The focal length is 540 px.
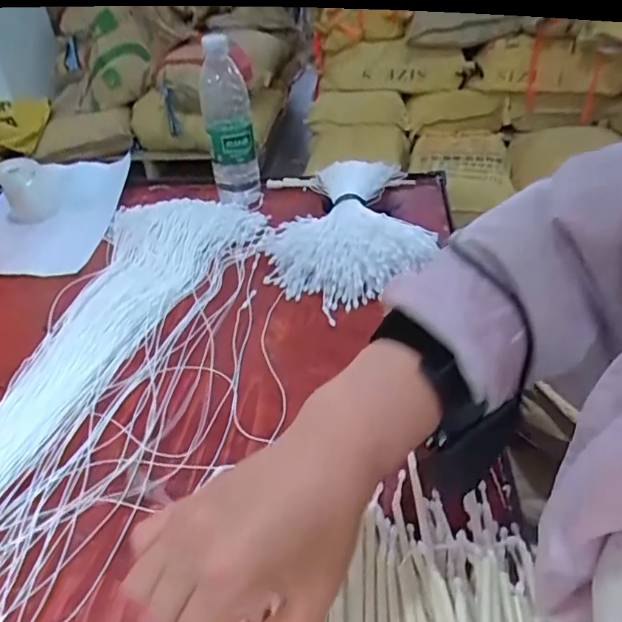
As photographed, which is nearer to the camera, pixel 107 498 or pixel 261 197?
pixel 107 498

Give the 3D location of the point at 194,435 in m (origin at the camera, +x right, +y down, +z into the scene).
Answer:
(-0.097, 0.104, 0.446)

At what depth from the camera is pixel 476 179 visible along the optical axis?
2024 millimetres

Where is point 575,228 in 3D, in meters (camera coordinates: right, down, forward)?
(0.146, -0.045, 0.295)

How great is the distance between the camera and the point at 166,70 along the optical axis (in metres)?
2.393

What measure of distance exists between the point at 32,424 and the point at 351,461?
32.4cm

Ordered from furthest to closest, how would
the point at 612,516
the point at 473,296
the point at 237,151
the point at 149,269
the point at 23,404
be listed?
the point at 237,151 → the point at 149,269 → the point at 23,404 → the point at 473,296 → the point at 612,516

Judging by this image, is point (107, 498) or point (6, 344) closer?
point (107, 498)

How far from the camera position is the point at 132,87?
2.581 m

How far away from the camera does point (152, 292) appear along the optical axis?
608 mm

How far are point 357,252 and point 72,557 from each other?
38.0 centimetres

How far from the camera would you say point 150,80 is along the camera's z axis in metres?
2.492

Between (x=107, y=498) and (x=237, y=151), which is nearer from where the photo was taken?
(x=107, y=498)

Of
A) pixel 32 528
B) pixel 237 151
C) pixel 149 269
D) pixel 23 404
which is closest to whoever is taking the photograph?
pixel 32 528

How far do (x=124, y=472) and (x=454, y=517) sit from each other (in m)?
0.255

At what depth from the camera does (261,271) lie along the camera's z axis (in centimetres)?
63.8

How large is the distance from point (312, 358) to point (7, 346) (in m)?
0.328

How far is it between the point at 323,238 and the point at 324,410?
0.336 metres

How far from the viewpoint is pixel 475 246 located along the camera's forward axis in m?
0.319

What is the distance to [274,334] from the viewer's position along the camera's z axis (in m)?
0.546

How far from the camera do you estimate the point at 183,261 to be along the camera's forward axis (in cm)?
64.8

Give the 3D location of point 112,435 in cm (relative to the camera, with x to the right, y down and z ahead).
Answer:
(-17.0, 10.6, 45.8)

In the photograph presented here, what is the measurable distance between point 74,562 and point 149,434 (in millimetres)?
110
